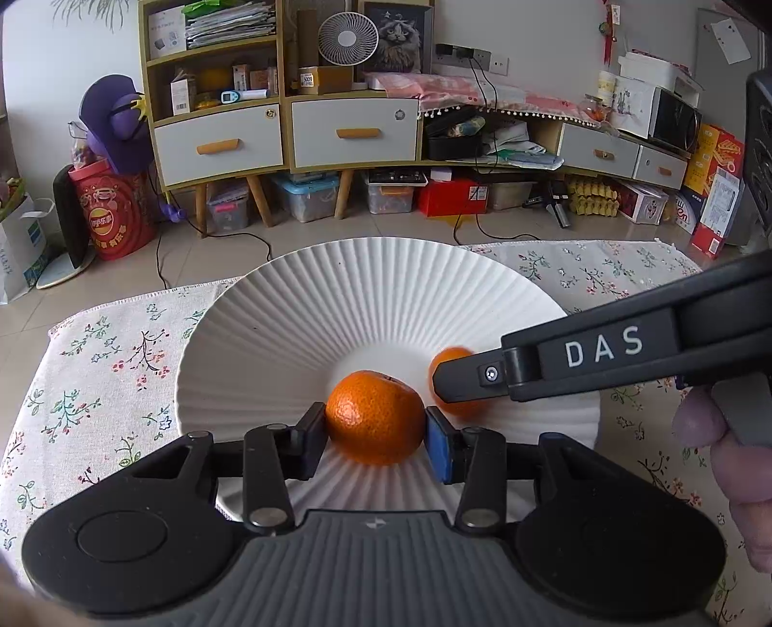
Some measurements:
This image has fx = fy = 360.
Operator: When packing a bag, which of the large orange mandarin seen at x=376, y=423 or the red bucket seen at x=114, y=201 is the less bulky item to fit in?
A: the red bucket
B: the large orange mandarin
Robot: B
Operator: Sorting detections by x descending, would the red bucket seen at x=114, y=201 come before or after an object sitting exactly at the image centre?
A: after
B: before
Robot: A
